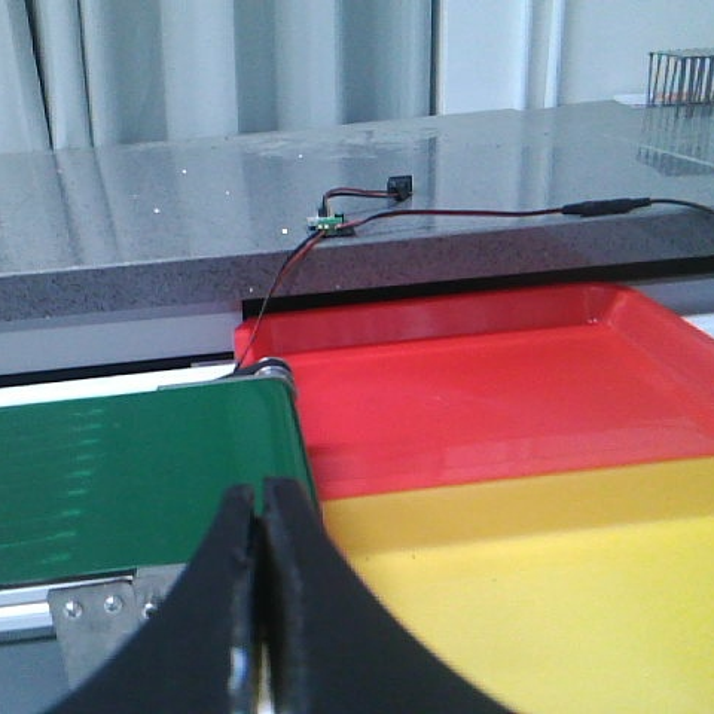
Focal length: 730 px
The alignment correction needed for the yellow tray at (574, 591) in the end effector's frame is 14.7cm right and 16.2cm down.
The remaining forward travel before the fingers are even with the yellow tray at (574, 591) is 18.8cm.
